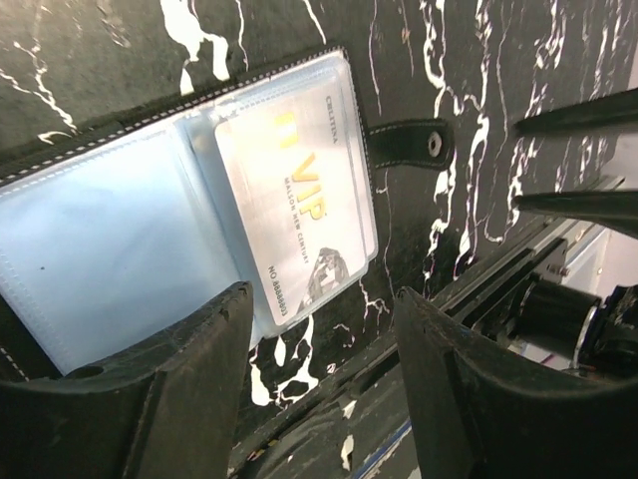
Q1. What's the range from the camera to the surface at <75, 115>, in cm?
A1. 12.0cm or so.

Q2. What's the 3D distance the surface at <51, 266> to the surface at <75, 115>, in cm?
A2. Straight line: 4.2cm.

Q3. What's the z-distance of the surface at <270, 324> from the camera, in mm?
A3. 176mm or so.

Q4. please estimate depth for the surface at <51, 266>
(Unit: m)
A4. Maybe 0.117m.

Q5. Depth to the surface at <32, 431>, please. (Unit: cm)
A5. Its depth is about 4.5cm.

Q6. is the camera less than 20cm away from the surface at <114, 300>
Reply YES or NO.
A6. YES.

